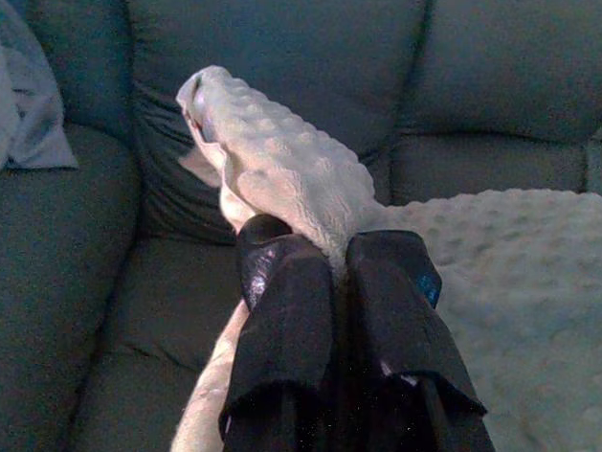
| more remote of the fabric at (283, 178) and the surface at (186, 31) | The surface at (186, 31). |
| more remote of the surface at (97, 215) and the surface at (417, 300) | The surface at (97, 215). |
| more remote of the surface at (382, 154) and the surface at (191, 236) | The surface at (382, 154). |
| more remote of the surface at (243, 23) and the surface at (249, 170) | The surface at (243, 23). |
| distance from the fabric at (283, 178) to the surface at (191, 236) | 60.6 centimetres. |
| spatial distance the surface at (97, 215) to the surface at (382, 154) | 53.9 centimetres. |
